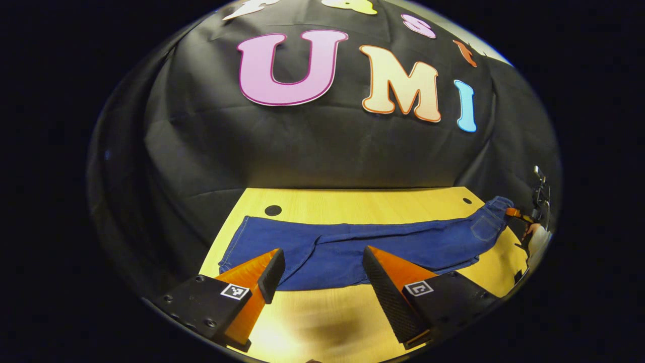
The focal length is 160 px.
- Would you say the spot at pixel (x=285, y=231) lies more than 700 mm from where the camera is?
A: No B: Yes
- A
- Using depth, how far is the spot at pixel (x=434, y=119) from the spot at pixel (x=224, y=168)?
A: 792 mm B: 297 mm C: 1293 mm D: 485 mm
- A
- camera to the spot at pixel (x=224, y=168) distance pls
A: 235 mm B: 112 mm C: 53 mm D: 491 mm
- D
